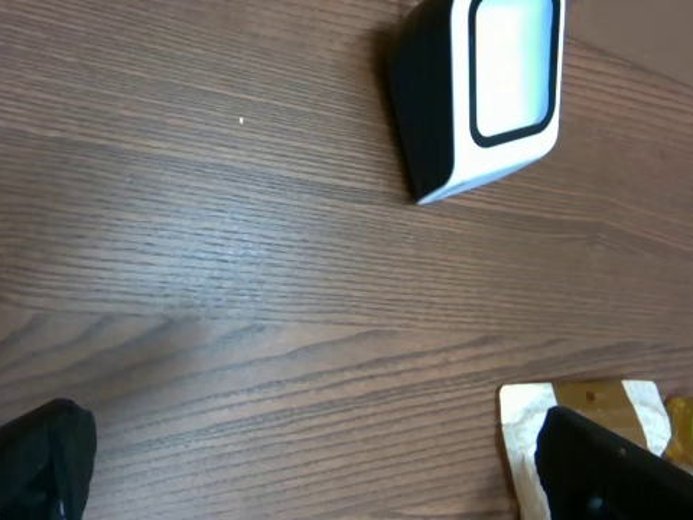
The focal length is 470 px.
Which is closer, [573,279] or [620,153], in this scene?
[573,279]

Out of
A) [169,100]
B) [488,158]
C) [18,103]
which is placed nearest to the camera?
[18,103]

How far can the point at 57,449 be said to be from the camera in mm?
82

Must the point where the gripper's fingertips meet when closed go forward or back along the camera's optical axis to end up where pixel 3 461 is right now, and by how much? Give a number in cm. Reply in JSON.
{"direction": "back", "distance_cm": 2.8}

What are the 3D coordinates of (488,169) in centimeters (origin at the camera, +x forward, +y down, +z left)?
(28.8, -5.4, -8.5)

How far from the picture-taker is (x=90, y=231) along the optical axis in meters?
0.24

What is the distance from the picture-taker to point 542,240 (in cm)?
39.2

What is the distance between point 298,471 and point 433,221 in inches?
7.49

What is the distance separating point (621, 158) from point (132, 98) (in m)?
0.42

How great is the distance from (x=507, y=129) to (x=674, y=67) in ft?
1.08

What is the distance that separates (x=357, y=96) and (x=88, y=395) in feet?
0.80

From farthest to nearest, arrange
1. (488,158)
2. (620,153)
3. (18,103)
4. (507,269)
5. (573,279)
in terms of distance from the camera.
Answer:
(620,153) > (573,279) > (507,269) > (488,158) > (18,103)

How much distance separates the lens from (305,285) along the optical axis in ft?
0.96

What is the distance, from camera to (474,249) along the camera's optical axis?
14.07 inches

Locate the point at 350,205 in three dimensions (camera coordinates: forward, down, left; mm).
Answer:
(309, -35, -2)

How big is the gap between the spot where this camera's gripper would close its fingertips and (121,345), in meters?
0.18

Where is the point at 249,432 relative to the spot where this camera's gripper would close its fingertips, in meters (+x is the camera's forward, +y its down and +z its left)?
(0.177, 0.067, 0.049)

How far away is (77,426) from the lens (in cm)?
8.9

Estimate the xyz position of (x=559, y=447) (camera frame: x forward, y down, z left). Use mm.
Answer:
(91, 35, -40)

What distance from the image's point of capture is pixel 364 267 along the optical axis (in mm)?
313

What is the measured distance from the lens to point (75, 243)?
23.2cm

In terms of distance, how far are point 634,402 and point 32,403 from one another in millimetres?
420

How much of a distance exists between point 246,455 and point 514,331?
223mm

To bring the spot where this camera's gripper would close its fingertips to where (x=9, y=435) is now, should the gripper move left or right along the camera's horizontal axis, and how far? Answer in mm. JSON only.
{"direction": "left", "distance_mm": 46}

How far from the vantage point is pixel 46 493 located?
0.08m

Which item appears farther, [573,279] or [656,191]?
[656,191]

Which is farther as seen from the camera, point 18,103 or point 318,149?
point 318,149
